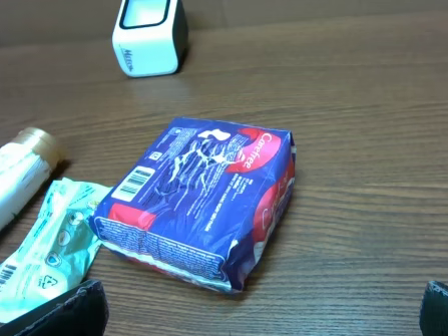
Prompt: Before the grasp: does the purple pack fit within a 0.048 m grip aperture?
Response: no

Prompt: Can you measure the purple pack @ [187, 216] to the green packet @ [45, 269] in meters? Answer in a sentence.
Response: The purple pack @ [187, 216] and the green packet @ [45, 269] are 0.115 m apart.

